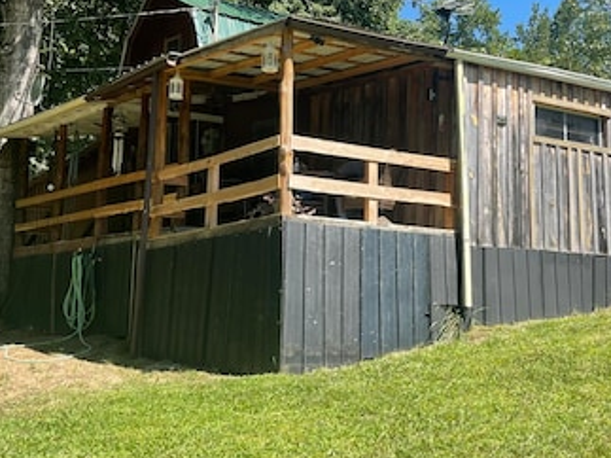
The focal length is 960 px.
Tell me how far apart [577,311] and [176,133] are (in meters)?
5.80

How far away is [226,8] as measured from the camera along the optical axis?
1463 centimetres

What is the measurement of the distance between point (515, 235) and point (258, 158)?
4.24m

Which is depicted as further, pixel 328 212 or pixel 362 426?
pixel 328 212

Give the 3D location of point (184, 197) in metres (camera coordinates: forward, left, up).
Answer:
(11.74, 1.45, 0.38)

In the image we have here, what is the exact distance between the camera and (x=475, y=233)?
34.2ft

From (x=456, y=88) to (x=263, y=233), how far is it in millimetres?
2811

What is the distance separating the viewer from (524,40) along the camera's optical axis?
2198 inches

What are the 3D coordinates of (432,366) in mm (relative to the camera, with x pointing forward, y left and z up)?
(7973, -1046, -1123)

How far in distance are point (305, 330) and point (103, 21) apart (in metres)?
13.8

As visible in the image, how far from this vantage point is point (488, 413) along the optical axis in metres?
6.16

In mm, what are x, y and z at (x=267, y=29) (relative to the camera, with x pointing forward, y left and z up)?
(9430, 375, 1971)

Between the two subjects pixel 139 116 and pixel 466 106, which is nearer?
pixel 466 106

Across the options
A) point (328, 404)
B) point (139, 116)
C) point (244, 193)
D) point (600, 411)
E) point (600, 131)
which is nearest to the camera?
point (600, 411)

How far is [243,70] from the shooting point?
11697mm

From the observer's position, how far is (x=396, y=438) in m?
5.99

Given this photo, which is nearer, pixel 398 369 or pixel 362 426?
pixel 362 426

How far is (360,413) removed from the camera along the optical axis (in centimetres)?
671

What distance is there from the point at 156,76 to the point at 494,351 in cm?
556

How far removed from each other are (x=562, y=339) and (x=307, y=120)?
576 cm

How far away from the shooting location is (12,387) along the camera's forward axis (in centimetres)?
996

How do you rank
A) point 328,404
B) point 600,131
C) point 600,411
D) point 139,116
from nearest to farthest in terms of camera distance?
point 600,411 < point 328,404 < point 600,131 < point 139,116

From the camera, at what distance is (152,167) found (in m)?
11.5
